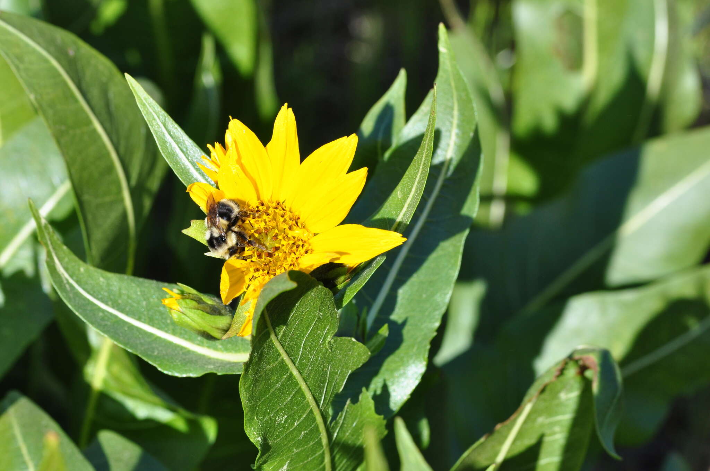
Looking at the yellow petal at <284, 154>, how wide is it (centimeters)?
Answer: 0.8 centimeters
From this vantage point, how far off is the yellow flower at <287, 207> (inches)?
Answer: 8.8 inches
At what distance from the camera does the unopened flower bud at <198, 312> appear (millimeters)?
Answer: 210 millimeters
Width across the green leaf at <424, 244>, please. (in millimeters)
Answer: 29 millimeters
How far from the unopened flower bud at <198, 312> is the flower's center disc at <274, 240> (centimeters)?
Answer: 2.6 centimeters
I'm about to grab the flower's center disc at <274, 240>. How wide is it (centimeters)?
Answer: 2.0 centimeters
